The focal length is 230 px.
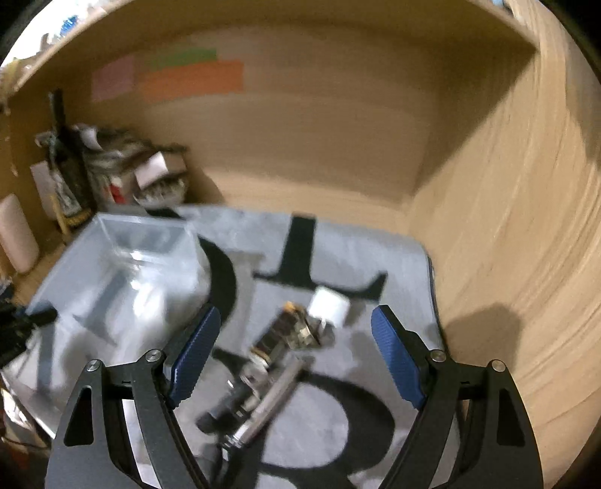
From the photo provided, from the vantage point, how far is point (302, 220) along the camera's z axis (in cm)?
37.8

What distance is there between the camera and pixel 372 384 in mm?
193

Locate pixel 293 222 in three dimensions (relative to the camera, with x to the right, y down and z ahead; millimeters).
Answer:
(-2, -45, 375)

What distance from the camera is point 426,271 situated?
285mm

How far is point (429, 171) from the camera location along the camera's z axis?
318 millimetres

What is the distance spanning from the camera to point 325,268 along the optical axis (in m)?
0.31

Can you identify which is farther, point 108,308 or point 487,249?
point 108,308

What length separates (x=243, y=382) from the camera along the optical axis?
0.616 ft

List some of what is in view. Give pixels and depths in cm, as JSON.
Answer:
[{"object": "white cap", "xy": [329, 306], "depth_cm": 22.6}, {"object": "bin", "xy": [112, 271], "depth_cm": 26.2}]

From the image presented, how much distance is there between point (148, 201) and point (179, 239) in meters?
0.16

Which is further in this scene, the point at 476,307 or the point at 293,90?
the point at 293,90

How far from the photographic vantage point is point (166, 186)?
13.90 inches

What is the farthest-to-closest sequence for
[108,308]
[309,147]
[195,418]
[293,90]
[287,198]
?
[287,198], [309,147], [293,90], [108,308], [195,418]

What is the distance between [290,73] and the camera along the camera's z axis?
0.28 meters

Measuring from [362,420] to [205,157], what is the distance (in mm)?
462

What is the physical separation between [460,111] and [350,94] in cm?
17.1

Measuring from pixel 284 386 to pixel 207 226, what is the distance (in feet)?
0.87

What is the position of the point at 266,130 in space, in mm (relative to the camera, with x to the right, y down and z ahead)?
(-46, -201, 352)
